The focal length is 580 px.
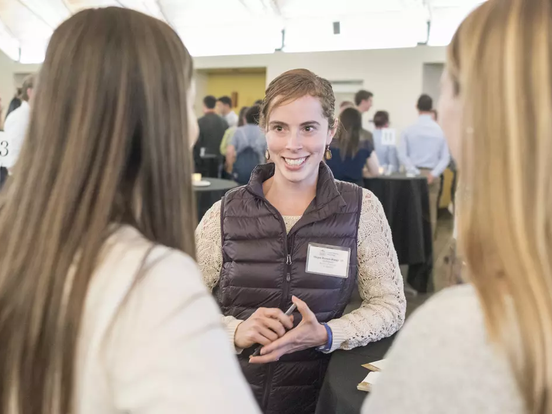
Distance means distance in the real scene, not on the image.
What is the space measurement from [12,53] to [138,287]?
11.7 meters

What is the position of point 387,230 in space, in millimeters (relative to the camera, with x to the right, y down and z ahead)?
(333, 70, 1737)

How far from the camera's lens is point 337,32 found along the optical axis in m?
9.09

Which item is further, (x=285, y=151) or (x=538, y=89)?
(x=285, y=151)

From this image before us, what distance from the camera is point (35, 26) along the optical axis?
405 inches

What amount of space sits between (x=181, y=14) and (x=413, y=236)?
20.3ft

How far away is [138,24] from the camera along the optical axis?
2.51 ft

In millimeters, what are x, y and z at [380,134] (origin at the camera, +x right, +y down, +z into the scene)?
(1297, -906, 7219)

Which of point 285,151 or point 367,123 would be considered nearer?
point 285,151

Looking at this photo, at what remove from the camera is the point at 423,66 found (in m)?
9.30

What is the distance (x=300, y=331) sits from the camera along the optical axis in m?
1.50

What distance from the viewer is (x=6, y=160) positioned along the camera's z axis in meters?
3.56

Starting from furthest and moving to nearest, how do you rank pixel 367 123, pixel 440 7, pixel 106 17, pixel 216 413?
pixel 367 123 → pixel 440 7 → pixel 106 17 → pixel 216 413

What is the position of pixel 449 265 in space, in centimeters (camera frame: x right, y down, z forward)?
(150, 51, 501)

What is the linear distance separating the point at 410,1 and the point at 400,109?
1.87 m

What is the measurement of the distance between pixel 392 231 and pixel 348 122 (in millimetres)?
1003

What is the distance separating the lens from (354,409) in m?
1.26

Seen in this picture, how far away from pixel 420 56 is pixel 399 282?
324 inches

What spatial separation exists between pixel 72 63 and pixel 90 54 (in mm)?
26

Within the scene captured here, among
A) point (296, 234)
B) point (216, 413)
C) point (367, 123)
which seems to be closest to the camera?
point (216, 413)

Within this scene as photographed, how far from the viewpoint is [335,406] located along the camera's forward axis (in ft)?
4.30

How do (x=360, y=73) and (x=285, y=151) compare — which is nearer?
(x=285, y=151)

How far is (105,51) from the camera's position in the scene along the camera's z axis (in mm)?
738
